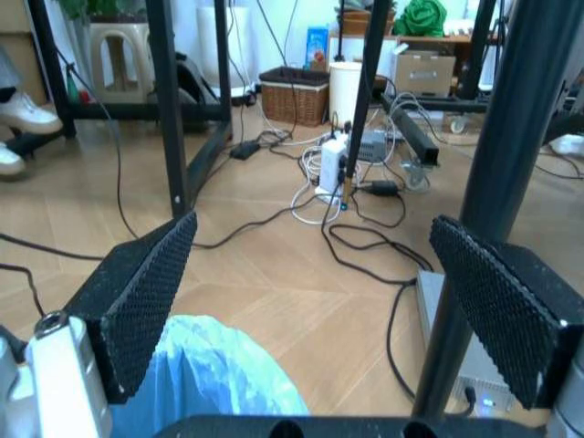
Can you tell how far the blue bag seen at <214, 374> is from the camera?
0.292 m
